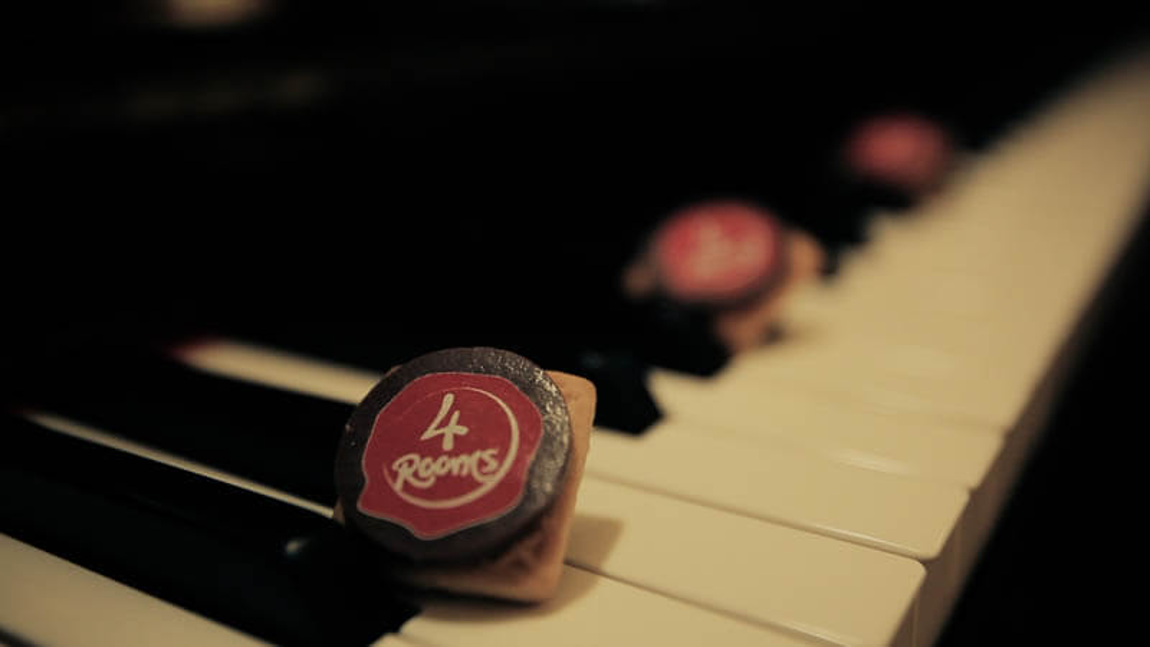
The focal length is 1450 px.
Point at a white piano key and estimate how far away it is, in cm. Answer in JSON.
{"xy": [730, 475], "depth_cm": 23.1}
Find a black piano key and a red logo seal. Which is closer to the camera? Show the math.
Black piano key: pixel (200, 416), depth: about 24.0 cm
Red logo seal: pixel (449, 453), depth: about 20.2 cm
Comparison: 20.2 < 24.0
Answer: red logo seal
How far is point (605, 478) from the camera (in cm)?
23.0
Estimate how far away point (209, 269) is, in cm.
30.8
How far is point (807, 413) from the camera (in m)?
0.255
